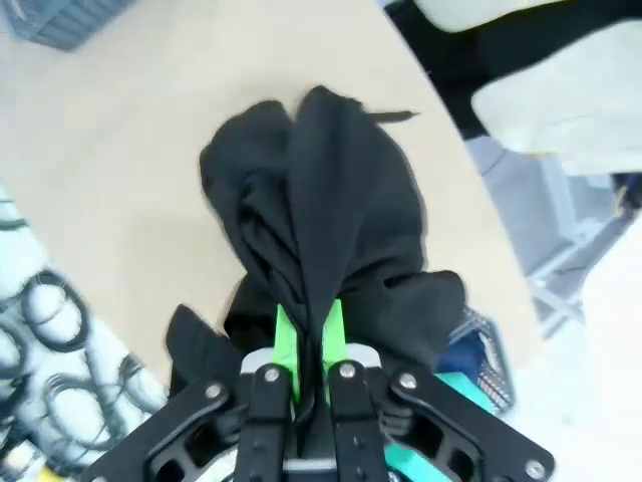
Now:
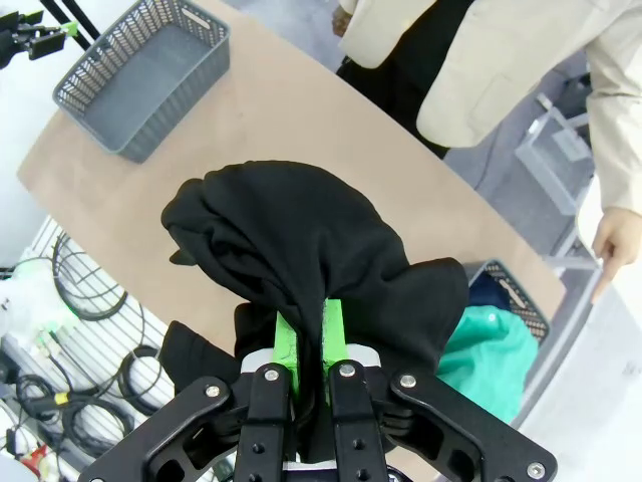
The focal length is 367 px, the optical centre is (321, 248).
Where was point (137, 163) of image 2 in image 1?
[63, 50]
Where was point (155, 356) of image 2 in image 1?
[55, 287]
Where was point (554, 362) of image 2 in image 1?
hidden
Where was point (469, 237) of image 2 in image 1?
[466, 264]
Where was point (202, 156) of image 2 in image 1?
[146, 56]
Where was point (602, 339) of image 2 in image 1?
[550, 377]
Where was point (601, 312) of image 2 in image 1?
[559, 348]
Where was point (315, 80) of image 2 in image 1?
out of view
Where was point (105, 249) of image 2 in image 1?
[8, 156]
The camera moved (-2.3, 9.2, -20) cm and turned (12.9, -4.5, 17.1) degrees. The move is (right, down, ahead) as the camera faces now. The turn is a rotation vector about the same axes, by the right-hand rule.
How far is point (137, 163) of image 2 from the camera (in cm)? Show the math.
Match in image 1: (63, 50)
Lens distortion: too large to triangulate
Estimated depth ≈ 62.7 cm
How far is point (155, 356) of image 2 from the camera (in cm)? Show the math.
Match in image 1: (55, 287)
Lens distortion: too large to triangulate
Estimated depth ≈ 76.0 cm
